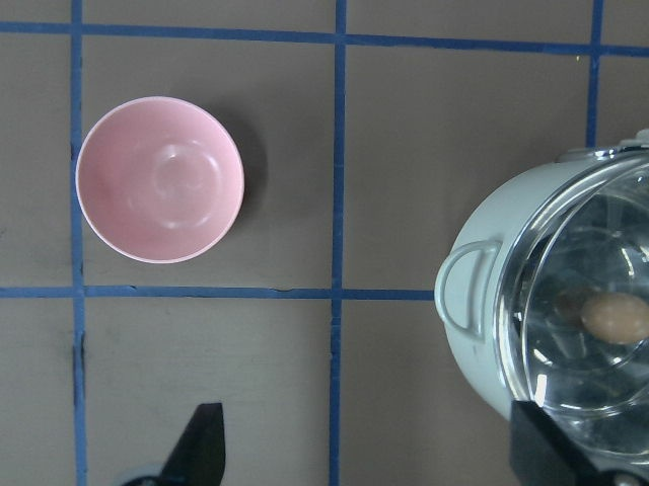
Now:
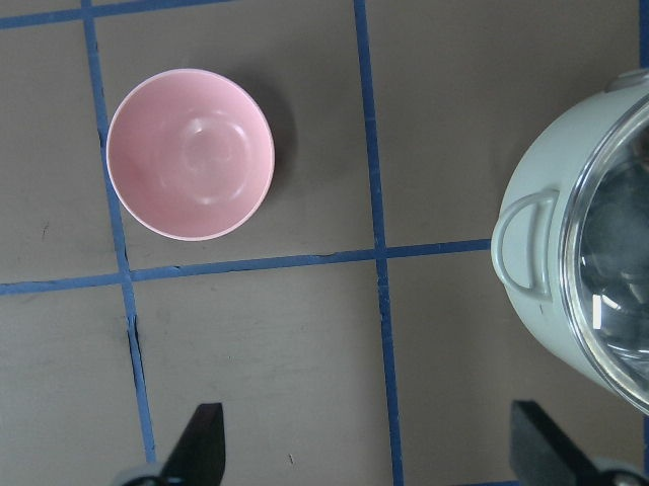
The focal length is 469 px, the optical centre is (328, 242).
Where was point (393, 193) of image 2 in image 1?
[354, 237]
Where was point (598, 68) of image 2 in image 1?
[550, 144]
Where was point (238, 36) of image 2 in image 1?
[222, 73]
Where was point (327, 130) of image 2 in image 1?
[297, 170]
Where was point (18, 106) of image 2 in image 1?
out of view
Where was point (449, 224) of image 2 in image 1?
[404, 272]
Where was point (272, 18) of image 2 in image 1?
[256, 61]
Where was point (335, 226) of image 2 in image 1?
[295, 262]
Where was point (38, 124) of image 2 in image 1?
[10, 130]
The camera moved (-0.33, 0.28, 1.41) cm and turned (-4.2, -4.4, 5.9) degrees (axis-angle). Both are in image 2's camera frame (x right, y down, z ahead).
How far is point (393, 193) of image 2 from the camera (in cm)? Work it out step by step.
Match in image 1: (354, 237)
Lens distortion: small
Corrected for the turn = (354, 237) rotated by (4.2, 4.4, -5.9) degrees = (388, 198)
Shift in x = 388 − 393 = -5 px, too small to triangulate
Depth by eye ≈ 42.3 cm
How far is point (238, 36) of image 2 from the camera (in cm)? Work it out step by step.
Match in image 1: (222, 73)
Lens distortion: small
Corrected for the turn = (222, 73) rotated by (4.2, 4.4, -5.9) degrees = (238, 46)
Shift in y = 46 − 36 = 10 px
Pixels from centre = 46 − 242 = -196 px
Depth = (focal length × move down − pixels from centre × move ahead) / shift = (469 × 0.28 − (-196) × 1.41) / 10 = (131.32 − (-276.36)) / 10 = 407.68 / 10 = 40.8 cm
